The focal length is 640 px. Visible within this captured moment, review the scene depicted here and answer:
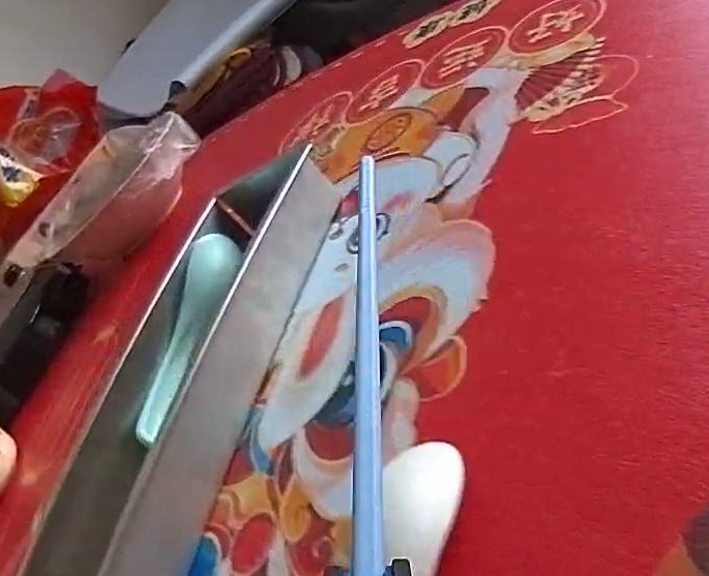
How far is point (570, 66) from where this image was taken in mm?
330

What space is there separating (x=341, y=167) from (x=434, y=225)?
0.140 m

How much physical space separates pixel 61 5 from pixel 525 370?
1.165 metres

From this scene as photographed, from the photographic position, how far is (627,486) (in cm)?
15.3

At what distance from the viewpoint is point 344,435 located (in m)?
0.239

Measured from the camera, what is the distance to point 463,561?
169mm

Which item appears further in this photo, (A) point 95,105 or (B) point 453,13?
(A) point 95,105

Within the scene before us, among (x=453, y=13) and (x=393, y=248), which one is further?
(x=453, y=13)

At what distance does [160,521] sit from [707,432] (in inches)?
8.02

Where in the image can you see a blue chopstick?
[365,392]

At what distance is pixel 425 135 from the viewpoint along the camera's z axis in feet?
1.231

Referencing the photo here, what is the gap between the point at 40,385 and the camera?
0.581 m

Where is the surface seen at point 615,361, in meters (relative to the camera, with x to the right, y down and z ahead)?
(0.079, 0.020, 0.184)

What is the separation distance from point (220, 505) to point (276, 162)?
8.18 inches

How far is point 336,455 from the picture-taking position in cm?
23.5

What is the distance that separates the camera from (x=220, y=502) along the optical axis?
0.855ft

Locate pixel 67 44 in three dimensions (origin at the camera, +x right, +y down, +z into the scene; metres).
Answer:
(-0.506, -0.467, 1.026)

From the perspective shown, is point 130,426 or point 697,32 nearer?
point 697,32
